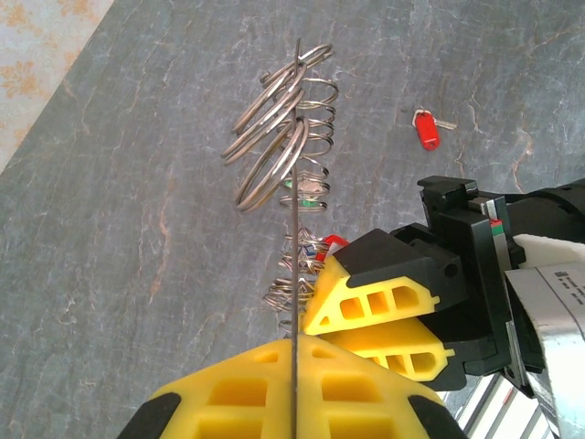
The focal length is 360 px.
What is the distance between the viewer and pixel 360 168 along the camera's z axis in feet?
1.503

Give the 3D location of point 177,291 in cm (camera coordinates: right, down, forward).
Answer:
(-14.5, 9.3, 47.2)

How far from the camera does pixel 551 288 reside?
0.106 meters

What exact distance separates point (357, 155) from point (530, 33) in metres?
0.266

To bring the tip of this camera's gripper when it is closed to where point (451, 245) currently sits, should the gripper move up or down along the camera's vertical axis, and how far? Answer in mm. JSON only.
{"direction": "up", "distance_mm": 23}

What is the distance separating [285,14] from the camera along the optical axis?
506 millimetres

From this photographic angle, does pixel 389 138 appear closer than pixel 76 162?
Yes

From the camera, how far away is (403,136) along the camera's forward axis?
45.5 centimetres

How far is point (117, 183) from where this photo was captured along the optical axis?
20.02 inches

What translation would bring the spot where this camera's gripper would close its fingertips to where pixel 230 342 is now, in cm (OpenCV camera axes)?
(-7.3, 11.9, 35.8)

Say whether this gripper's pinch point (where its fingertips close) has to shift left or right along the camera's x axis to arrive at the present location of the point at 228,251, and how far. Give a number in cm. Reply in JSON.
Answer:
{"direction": "left", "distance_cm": 7.8}

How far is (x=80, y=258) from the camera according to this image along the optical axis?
19.71 inches

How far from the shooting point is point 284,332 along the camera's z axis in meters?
0.442

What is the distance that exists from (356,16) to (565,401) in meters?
0.514

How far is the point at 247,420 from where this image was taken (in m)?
0.059

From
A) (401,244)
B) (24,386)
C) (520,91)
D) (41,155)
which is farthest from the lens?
(41,155)

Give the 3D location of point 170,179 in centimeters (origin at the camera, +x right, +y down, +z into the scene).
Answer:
(-16.3, -5.6, 49.7)

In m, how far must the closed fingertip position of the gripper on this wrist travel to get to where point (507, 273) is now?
0.080

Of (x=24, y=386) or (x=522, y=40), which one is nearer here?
(x=522, y=40)

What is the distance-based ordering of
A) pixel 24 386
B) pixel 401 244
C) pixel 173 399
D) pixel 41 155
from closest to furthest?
pixel 173 399 → pixel 401 244 → pixel 24 386 → pixel 41 155

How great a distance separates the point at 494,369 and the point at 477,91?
0.401 meters

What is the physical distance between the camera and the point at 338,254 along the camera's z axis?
0.601 ft

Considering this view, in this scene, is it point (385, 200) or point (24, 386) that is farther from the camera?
point (24, 386)

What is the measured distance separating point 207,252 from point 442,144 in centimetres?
33.0

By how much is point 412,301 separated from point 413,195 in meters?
0.311

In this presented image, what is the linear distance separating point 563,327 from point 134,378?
493 millimetres

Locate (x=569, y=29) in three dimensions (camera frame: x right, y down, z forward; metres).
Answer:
(0.348, -0.236, 0.443)
